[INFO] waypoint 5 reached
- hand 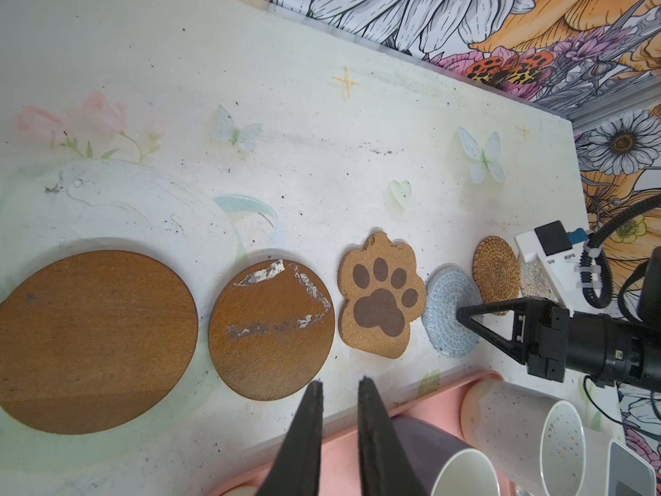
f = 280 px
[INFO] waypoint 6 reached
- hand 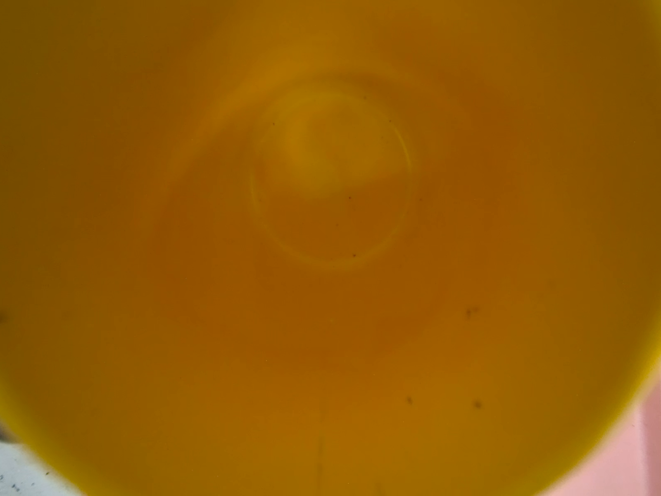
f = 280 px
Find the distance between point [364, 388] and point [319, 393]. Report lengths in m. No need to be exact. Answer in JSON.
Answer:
{"value_m": 0.01}
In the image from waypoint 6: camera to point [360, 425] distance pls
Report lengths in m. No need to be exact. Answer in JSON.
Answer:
{"value_m": 0.06}
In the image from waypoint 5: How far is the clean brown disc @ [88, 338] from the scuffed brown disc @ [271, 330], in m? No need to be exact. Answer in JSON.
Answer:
{"value_m": 0.12}
